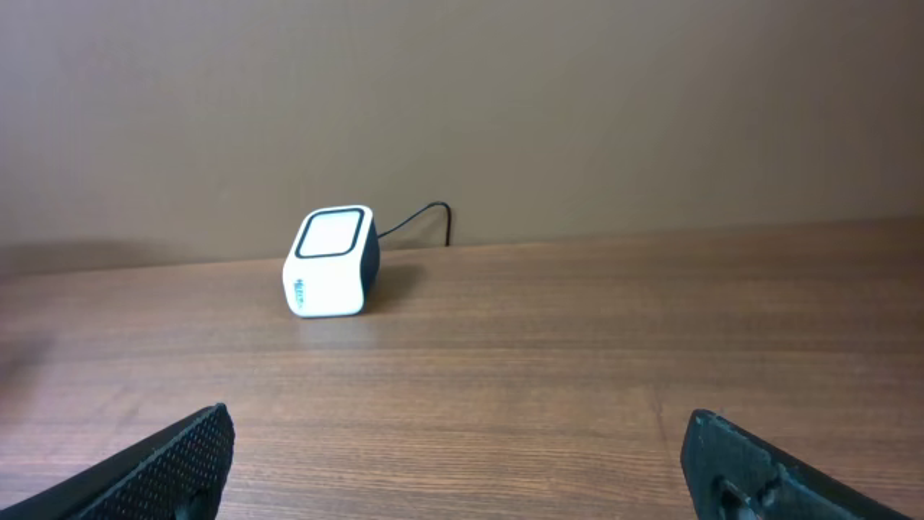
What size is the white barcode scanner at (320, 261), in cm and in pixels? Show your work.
Real span ≈ 10.2 cm
Edge pixels: (286, 261), (378, 261)
Apparent span = 378 - 286 = 92 px
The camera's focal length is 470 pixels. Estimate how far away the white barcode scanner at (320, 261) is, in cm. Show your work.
Distance = focal length × real span / apparent span = 470 × 10.2 / 92 = 52.1 cm
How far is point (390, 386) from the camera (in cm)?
39.8
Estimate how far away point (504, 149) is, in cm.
58.3
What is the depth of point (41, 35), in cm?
60.3
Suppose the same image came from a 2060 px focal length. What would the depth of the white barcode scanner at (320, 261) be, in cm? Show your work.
Distance = focal length × real span / apparent span = 2060 × 10.2 / 92 = 228.4 cm
